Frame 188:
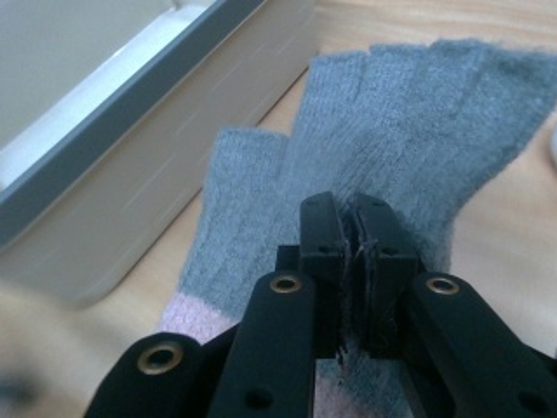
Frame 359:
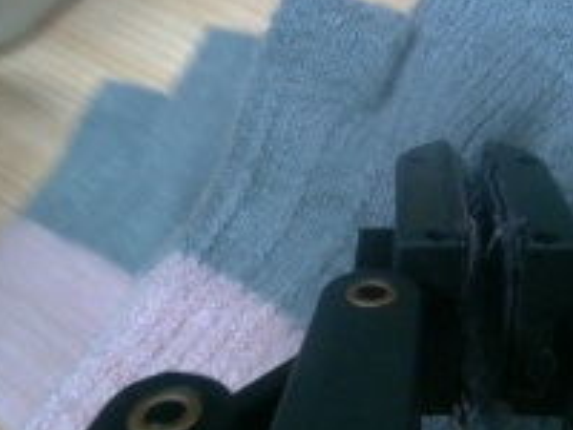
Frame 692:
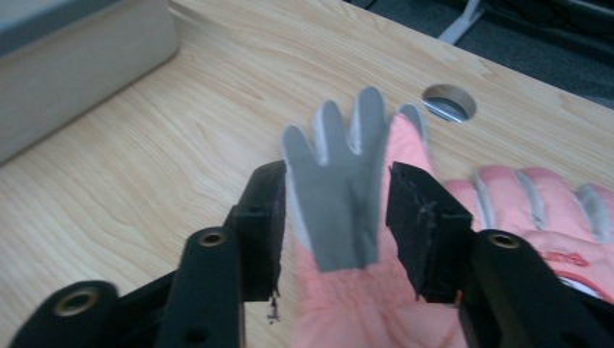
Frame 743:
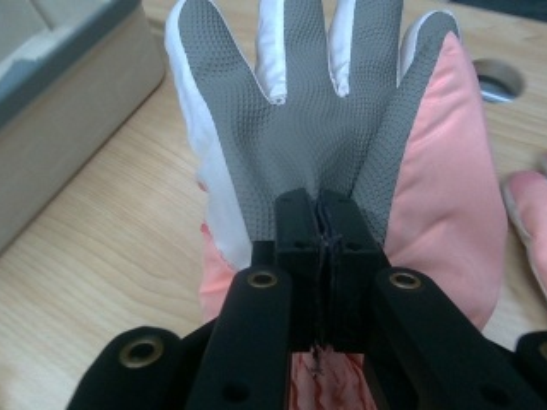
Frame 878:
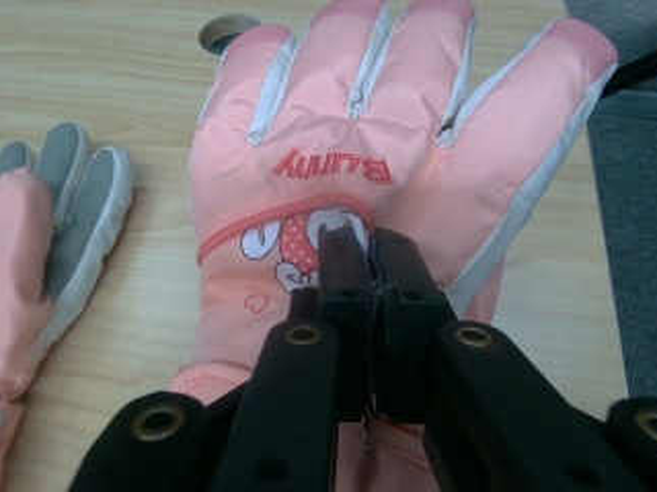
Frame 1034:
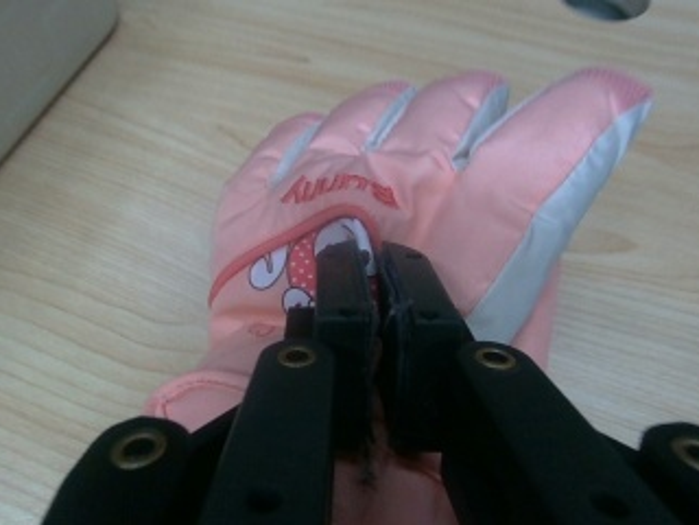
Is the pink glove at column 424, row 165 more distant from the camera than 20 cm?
Nope.

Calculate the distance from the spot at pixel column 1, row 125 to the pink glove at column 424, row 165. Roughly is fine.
Taking depth into account, the spot at pixel column 1, row 125 and the pink glove at column 424, row 165 are 19 cm apart.

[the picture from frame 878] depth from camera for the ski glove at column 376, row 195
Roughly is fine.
Judging by eye, the ski glove at column 376, row 195 is 14 cm from the camera.

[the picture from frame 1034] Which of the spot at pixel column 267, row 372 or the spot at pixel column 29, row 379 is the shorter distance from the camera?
Of the spot at pixel column 29, row 379 and the spot at pixel column 267, row 372, the one nearer the lens is the spot at pixel column 267, row 372.

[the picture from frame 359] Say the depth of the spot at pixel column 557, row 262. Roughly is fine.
Along the camera's viewing axis, the spot at pixel column 557, row 262 is 7 cm out.

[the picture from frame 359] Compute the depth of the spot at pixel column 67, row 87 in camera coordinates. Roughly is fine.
The spot at pixel column 67, row 87 appears at a camera distance of 27 cm.

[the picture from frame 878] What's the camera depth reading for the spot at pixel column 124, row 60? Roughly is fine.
From where the picture was taken, the spot at pixel column 124, row 60 is about 33 cm away.

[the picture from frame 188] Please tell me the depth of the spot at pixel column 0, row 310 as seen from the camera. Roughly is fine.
In camera coordinates, the spot at pixel column 0, row 310 has a depth of 23 cm.

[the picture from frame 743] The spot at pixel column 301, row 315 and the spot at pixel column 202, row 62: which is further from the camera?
Of the spot at pixel column 301, row 315 and the spot at pixel column 202, row 62, the one with the larger depth is the spot at pixel column 202, row 62.

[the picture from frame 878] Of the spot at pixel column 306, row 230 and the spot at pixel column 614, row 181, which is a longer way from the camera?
Ranking the spot at pixel column 306, row 230 and the spot at pixel column 614, row 181 by depth, the farther comes out as the spot at pixel column 614, row 181.

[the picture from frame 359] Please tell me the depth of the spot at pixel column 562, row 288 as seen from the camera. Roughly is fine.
The spot at pixel column 562, row 288 is at a depth of 7 cm.

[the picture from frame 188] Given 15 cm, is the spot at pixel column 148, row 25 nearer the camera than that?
Nope.

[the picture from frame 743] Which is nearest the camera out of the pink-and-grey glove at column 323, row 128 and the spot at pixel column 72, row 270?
Weighing the pink-and-grey glove at column 323, row 128 against the spot at pixel column 72, row 270 for camera distance, the nearer is the pink-and-grey glove at column 323, row 128.

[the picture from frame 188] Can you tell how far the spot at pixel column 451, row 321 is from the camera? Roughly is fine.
The scene depth at the spot at pixel column 451, row 321 is 6 cm.

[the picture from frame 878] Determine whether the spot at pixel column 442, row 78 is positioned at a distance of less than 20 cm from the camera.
Yep.

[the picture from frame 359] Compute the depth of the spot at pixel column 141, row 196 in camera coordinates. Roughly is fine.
The scene depth at the spot at pixel column 141, row 196 is 22 cm.

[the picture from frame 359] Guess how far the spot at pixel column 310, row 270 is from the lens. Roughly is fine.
The z-distance from the camera to the spot at pixel column 310, row 270 is 15 cm.

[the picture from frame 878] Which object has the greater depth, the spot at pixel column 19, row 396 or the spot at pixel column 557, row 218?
Looking at the spot at pixel column 19, row 396 and the spot at pixel column 557, row 218, the one further back is the spot at pixel column 557, row 218.

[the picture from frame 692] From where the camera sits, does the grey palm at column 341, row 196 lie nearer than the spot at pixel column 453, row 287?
Nope.

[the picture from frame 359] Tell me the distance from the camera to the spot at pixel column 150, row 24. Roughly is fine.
From the lens, the spot at pixel column 150, row 24 is about 28 cm away.

